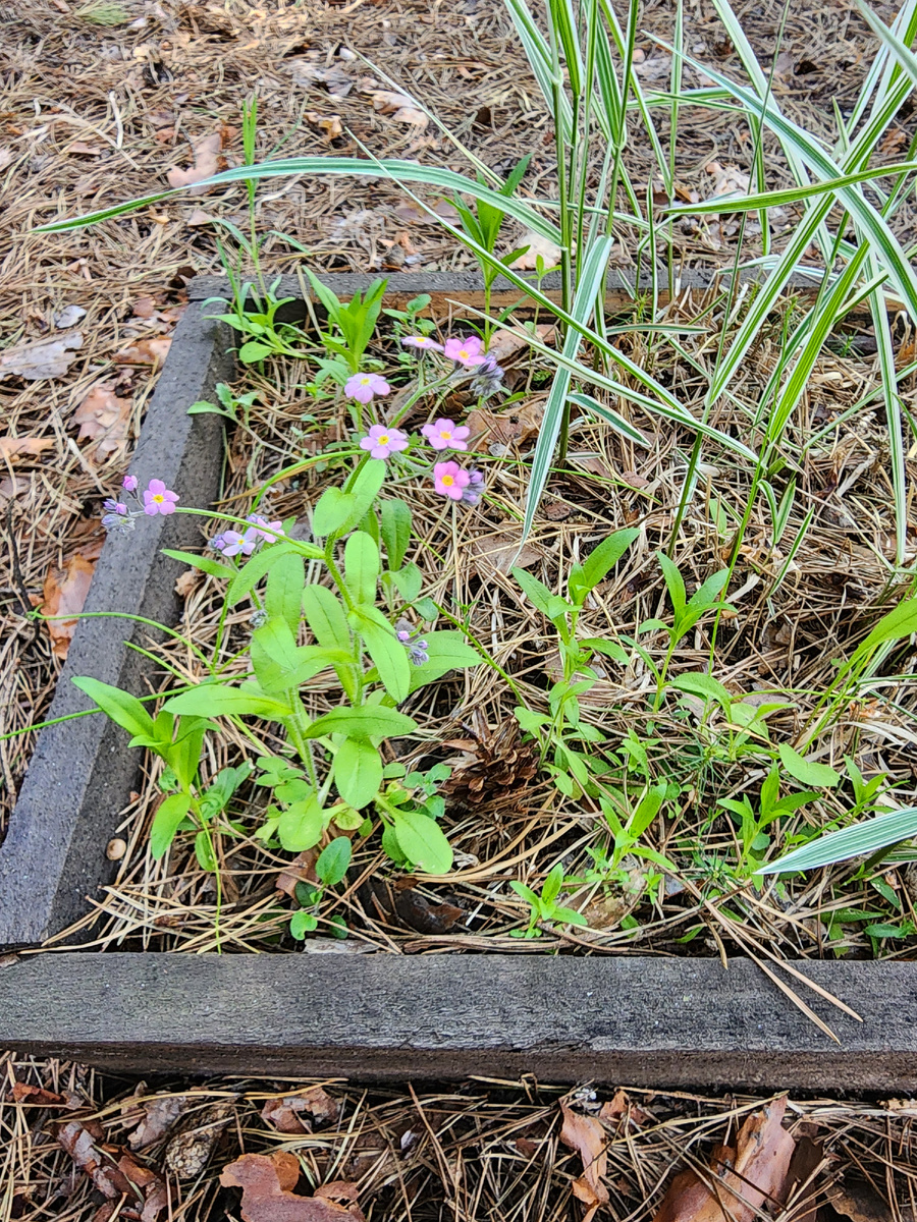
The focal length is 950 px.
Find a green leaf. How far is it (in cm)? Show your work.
Position in the image: (226, 703)
Opposite edges: (166, 701), (288, 708)
Span in pixels = sqrt((288 - 166)^2 + (708 - 701)^2) = 122 px
Actual span: about 3.6 cm
Distance from the camera = focal length * actual span / span in pixels = 950 * 3.6 / 122 = 28.0 cm
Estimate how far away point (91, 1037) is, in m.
0.287
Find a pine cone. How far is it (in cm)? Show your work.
Position in the image: (491, 766)
Opposite edges: (445, 794), (533, 743)
Span in pixels = sqrt((533 - 445)^2 + (794 - 743)^2) = 102 px
Actual span: about 3.6 cm
Distance from the camera = focal length * actual span / span in pixels = 950 * 3.6 / 102 = 33.5 cm
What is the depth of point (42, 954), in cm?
31.0
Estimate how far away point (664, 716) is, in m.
0.359
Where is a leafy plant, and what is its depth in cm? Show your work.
Position in the image: (545, 904)
Opposite edges: (531, 937), (561, 862)
Span in pixels = sqrt((561 - 531)^2 + (937 - 862)^2) = 81 px
Actual span: about 2.7 cm
Distance from the camera = focal length * actual span / span in pixels = 950 * 2.7 / 81 = 31.7 cm
